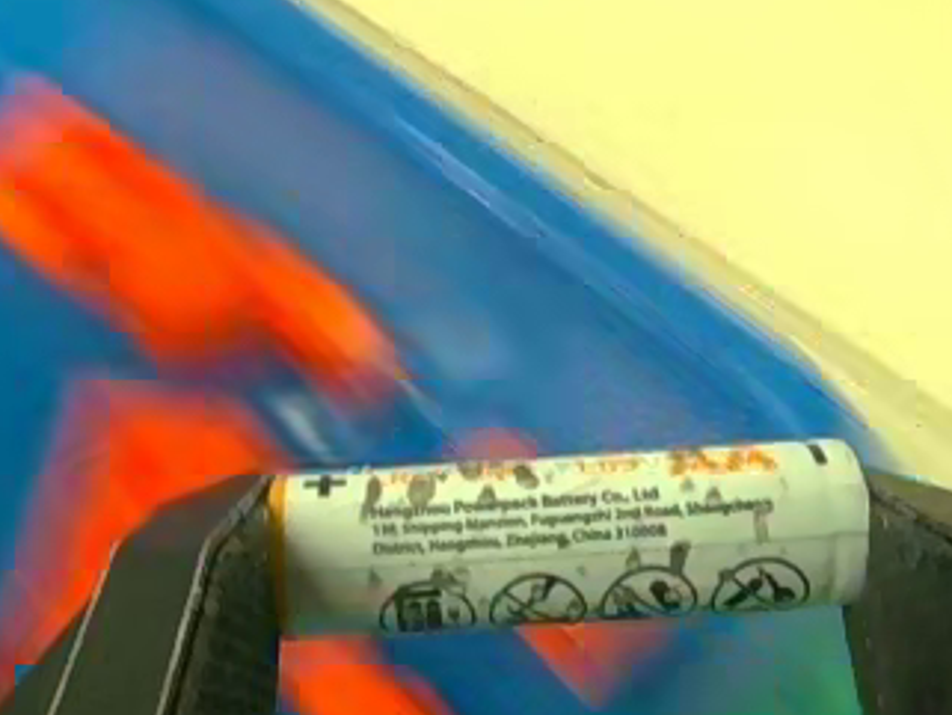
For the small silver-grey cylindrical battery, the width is 13 millimetres.
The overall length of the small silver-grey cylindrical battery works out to 46 millimetres.
